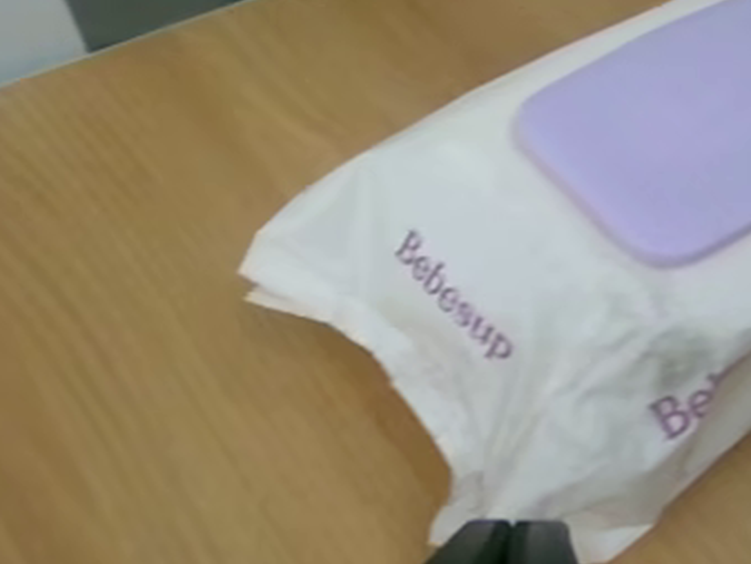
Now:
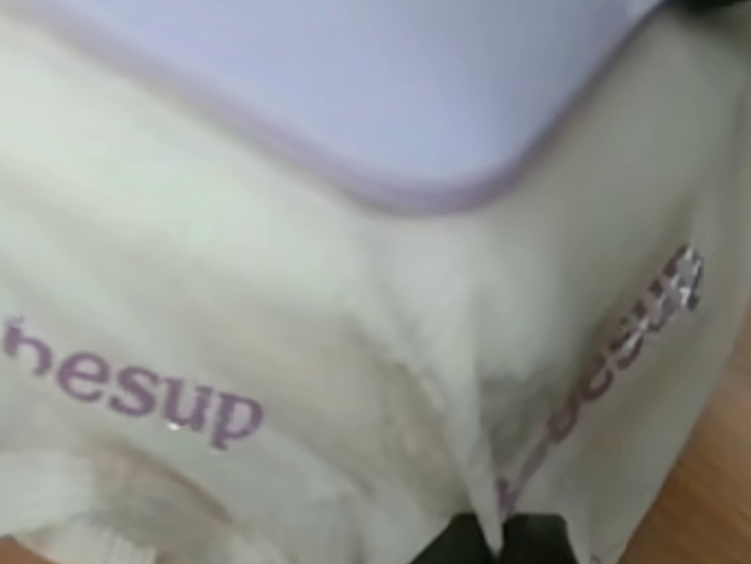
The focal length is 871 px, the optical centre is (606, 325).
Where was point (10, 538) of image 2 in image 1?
[426, 434]
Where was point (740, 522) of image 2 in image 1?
out of view
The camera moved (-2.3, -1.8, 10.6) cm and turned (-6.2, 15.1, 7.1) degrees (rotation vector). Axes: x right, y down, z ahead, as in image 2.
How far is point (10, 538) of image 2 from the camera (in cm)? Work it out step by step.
In image 1: (426, 434)
Lens distortion: too large to triangulate
Estimated depth ≈ 13.8 cm
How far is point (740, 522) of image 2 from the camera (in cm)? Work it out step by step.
In image 1: out of view, so can't triangulate
Estimated depth ≈ 17.6 cm
